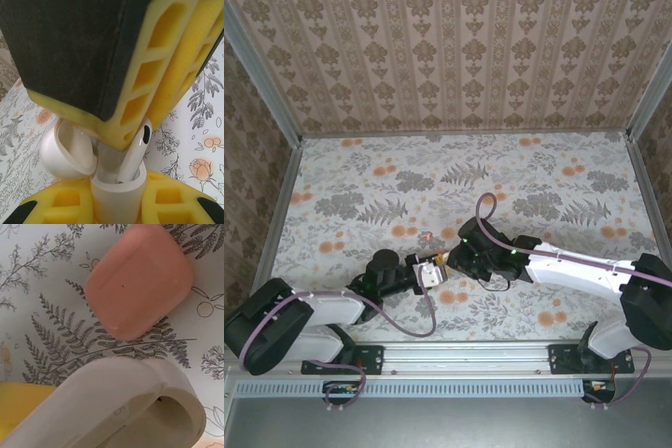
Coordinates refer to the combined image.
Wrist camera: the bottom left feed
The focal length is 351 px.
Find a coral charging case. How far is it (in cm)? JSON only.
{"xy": [140, 279], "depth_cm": 16.8}
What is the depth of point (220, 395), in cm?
18.0
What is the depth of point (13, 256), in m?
0.253
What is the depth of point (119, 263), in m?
0.173
